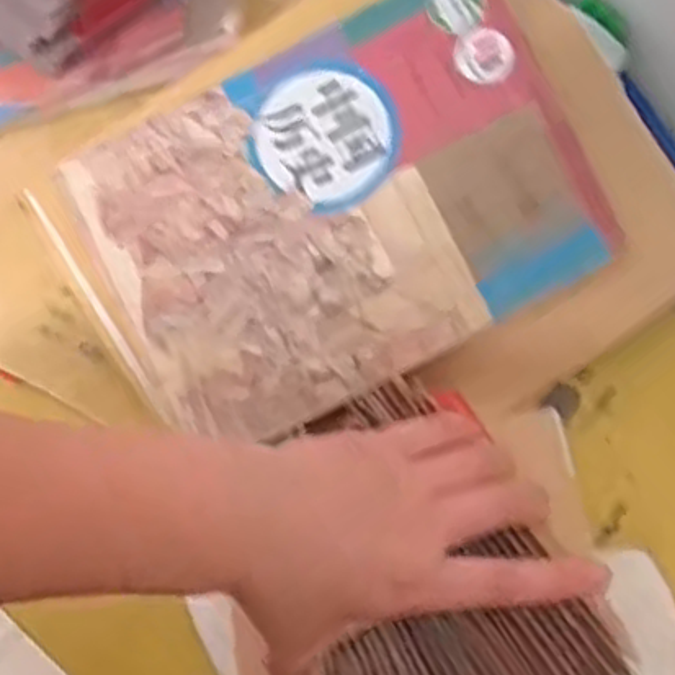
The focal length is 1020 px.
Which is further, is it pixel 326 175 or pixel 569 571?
pixel 326 175

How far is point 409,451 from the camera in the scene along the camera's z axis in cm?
43.4

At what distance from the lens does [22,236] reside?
1.850 feet

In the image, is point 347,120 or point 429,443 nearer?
point 429,443

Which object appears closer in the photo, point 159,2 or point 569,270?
point 569,270

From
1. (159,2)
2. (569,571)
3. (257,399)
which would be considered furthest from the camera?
(159,2)

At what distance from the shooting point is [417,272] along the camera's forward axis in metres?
0.535

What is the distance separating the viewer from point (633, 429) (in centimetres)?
56.3

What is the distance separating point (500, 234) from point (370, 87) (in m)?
0.106

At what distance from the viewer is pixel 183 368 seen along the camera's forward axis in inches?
21.25

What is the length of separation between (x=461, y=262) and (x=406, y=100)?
0.300ft

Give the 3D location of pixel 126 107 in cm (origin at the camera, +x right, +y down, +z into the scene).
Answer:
(-11.8, -12.9, 56.4)

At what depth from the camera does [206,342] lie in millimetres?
539

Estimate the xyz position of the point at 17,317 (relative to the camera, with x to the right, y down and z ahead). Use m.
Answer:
(-0.177, -0.011, 0.558)

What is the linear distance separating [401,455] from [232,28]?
0.265 meters

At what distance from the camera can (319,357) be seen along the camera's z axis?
1.763ft

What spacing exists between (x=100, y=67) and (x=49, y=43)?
0.102 feet

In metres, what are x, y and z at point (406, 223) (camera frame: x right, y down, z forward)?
(0.036, -0.060, 0.536)

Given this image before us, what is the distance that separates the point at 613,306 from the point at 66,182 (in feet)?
0.995

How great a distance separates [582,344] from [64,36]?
0.334 meters

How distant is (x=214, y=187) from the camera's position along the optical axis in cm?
55.3

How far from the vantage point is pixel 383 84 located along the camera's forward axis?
0.544m

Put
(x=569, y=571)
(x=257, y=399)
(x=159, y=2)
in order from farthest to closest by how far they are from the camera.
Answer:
(x=159, y=2) > (x=257, y=399) > (x=569, y=571)
